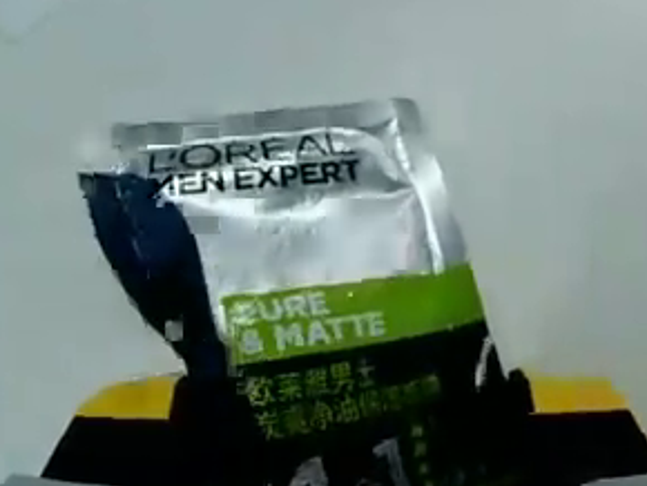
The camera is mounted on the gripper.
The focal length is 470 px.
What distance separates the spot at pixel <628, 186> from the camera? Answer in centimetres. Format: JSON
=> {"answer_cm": 15}
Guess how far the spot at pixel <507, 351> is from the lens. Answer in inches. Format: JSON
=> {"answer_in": 5}
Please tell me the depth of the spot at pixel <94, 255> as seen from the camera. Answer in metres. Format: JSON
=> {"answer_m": 0.15}
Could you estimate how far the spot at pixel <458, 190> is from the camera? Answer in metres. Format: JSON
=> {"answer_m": 0.15}
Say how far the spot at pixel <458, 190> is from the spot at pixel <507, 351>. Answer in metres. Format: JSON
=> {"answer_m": 0.05}
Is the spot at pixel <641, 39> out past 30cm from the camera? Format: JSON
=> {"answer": false}
